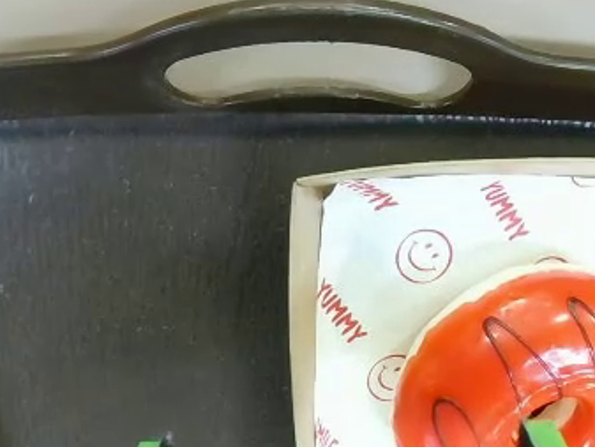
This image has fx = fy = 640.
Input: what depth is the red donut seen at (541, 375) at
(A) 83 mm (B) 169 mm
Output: (B)
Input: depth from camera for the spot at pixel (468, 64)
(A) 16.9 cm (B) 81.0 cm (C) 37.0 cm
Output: (A)
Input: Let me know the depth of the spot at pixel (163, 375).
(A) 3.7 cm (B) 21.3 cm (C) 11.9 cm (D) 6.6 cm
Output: (B)
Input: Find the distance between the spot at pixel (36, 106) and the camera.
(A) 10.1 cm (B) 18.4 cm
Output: (B)
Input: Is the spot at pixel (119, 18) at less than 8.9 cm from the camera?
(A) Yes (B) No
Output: (B)
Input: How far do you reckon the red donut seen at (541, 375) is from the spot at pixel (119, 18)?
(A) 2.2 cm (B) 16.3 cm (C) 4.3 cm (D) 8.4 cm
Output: (B)
